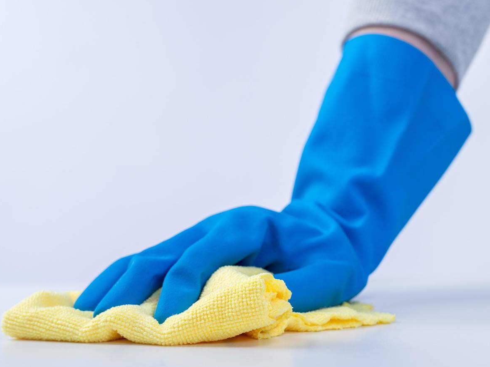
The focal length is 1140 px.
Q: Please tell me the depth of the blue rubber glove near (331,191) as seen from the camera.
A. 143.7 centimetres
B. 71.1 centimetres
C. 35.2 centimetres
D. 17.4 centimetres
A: B
